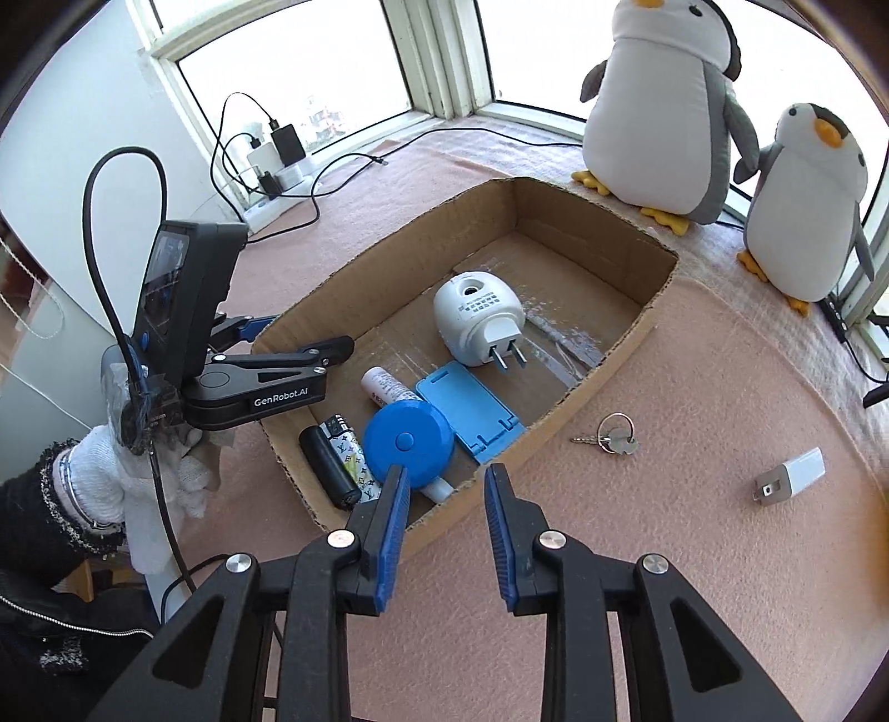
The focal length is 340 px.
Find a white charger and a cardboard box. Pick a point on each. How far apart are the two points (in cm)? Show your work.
White charger: at (479, 317), depth ≈ 18.9 cm
Cardboard box: at (588, 276), depth ≈ 25.3 cm
Offset across the image ≈ 10.9 cm
Depth offset = 25.3 - 18.9 = 6.4 cm
Total distance = √(offset across the image² + depth offset²) = √(10.9² + 6.4²) = 12.6 cm
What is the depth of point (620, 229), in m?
0.203
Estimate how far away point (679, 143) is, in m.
0.204
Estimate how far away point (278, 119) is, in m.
0.383
